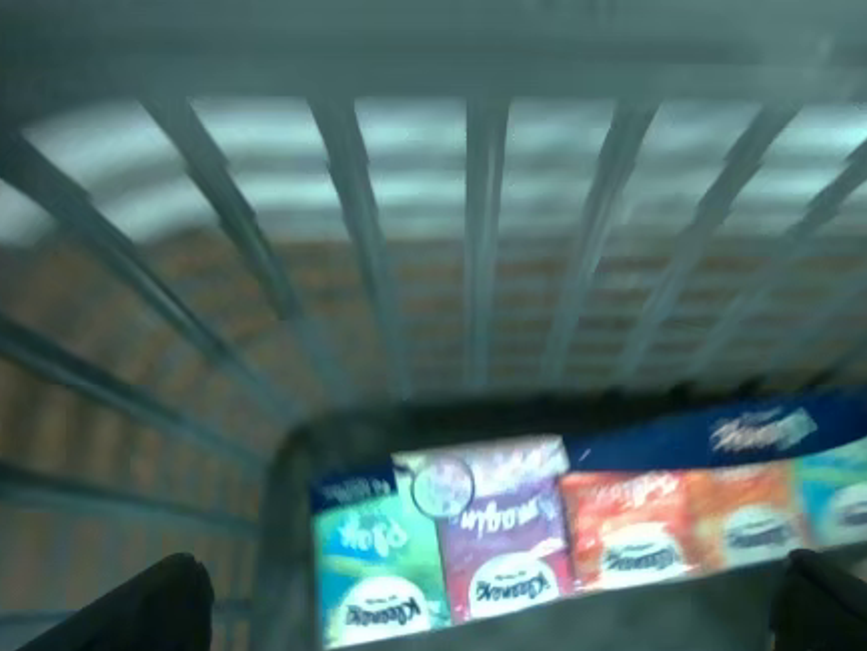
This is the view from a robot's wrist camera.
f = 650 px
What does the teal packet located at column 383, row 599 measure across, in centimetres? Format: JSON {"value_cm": 5.1}
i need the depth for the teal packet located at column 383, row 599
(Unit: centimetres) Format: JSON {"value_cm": 26.7}
